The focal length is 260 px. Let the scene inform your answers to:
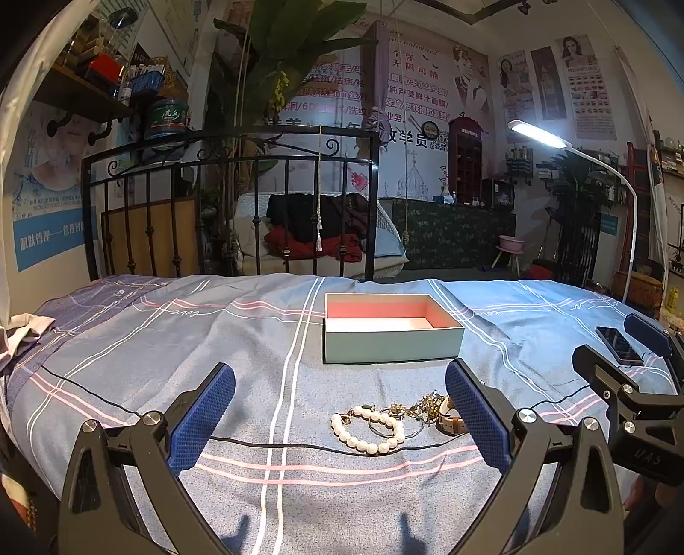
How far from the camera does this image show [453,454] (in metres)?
0.17

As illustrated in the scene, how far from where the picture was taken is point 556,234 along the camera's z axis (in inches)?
87.48

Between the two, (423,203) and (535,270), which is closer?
(535,270)

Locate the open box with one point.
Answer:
(391, 327)

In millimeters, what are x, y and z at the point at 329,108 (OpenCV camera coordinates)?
(-131, -1920, 2342)

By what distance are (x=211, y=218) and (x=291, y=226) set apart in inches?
39.11

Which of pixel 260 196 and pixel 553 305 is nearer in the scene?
pixel 553 305

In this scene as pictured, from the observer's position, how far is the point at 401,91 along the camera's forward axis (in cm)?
243.6

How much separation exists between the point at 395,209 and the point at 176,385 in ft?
8.19

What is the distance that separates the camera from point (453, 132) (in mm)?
2686

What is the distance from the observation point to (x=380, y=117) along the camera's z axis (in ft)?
7.26

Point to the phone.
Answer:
(619,345)

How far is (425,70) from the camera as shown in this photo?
2399 millimetres

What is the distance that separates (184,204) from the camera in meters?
0.83

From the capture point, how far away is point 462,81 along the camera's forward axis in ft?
8.34

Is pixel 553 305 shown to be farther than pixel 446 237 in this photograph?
No

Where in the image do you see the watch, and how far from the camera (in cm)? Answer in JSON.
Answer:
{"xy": [453, 421], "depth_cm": 20.7}

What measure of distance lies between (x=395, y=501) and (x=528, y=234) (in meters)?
3.57

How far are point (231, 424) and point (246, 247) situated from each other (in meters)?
1.49

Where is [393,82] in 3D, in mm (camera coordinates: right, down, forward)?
(617, -2449, 2377)
